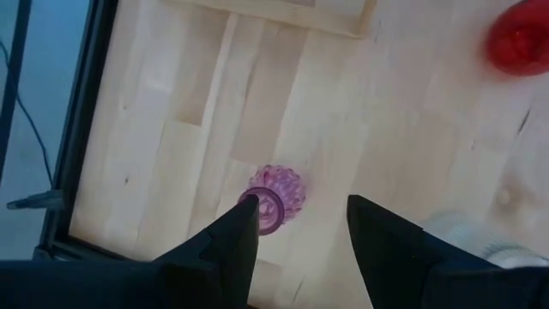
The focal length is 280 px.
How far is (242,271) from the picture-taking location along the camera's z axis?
0.249 feet

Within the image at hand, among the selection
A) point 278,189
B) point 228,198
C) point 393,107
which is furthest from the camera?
point 228,198

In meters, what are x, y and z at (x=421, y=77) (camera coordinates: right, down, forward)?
(0.153, -0.085, 0.292)

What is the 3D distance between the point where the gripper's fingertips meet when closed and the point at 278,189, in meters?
0.153

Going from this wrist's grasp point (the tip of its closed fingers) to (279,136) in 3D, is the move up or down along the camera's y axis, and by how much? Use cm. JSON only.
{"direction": "up", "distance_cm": 4.3}

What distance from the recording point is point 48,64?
355 millimetres

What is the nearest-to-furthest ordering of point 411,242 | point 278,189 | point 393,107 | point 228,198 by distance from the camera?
point 411,242
point 278,189
point 393,107
point 228,198

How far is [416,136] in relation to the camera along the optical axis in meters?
0.296

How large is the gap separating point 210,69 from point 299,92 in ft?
0.362

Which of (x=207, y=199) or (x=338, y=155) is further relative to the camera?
(x=207, y=199)

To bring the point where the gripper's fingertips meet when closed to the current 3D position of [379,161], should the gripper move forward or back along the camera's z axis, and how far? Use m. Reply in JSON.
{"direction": "forward", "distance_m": 0.194}

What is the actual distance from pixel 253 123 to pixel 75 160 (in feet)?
0.788

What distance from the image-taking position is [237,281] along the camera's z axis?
7.0 centimetres

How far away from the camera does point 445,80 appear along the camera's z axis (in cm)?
28.9

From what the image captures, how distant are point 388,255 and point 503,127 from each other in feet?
0.970

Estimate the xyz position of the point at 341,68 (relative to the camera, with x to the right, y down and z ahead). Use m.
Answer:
(0.072, -0.098, 0.306)

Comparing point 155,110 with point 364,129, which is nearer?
point 364,129

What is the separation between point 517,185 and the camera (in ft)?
0.926

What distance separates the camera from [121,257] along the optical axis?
0.358 metres

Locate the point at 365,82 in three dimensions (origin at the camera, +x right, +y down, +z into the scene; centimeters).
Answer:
(9.7, -8.1, 30.2)

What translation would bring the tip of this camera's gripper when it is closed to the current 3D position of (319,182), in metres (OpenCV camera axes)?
(0.038, 0.009, 0.206)

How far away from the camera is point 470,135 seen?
28.7cm

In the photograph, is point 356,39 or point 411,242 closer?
point 411,242

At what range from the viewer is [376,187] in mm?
305

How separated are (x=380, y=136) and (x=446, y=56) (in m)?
0.107

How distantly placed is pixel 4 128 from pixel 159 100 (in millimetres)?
232

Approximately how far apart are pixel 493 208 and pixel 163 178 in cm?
37.4
